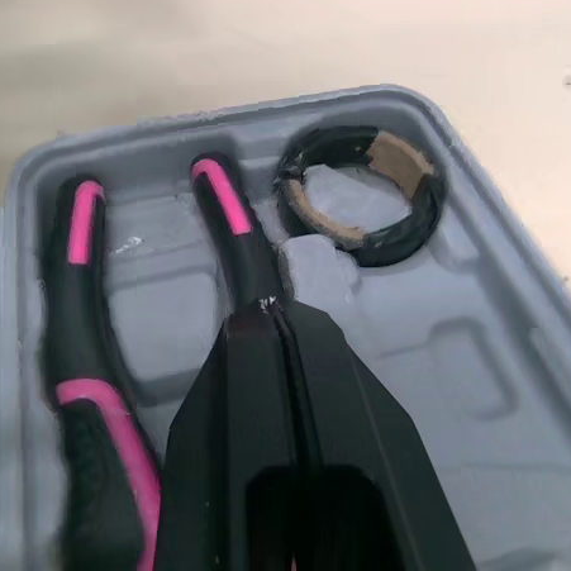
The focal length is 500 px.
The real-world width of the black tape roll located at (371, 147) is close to 4.5 centimeters.
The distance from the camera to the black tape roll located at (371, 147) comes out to 14.3 centimeters.
